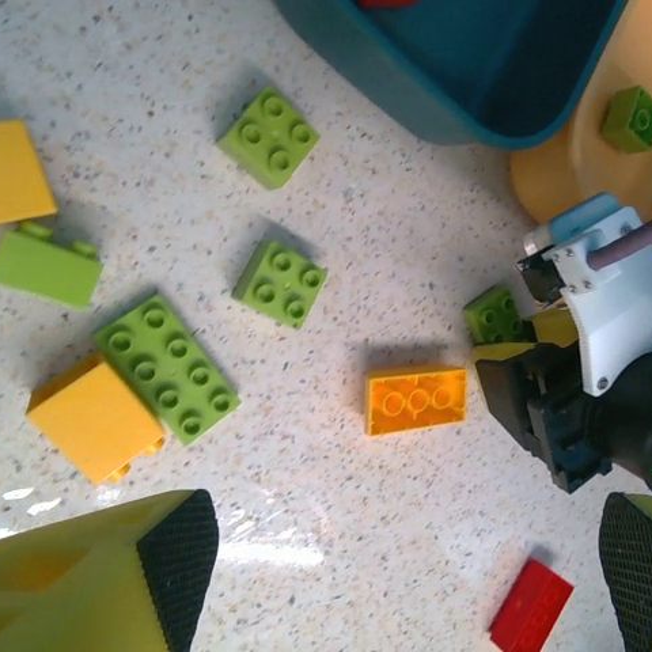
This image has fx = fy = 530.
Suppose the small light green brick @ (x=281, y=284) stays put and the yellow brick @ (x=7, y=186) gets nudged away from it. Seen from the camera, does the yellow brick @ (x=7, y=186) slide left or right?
left
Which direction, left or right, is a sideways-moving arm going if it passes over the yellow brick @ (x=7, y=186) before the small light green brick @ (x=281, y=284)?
right
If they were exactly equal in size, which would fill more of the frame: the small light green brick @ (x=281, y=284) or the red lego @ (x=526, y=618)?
the small light green brick
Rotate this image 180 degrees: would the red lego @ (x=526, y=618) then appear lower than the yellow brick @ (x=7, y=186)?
no
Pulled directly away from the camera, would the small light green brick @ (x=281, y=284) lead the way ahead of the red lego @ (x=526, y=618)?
no
